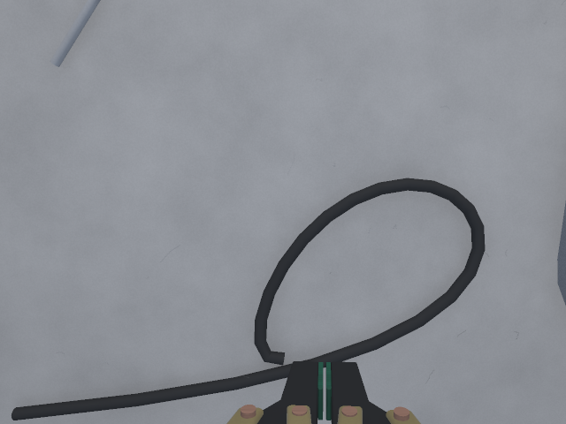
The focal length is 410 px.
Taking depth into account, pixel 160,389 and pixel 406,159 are 187 millimetres apart.
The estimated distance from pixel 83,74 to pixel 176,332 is 145 millimetres.
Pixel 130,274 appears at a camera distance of 231 millimetres.
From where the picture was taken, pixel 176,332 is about 235 millimetres away.
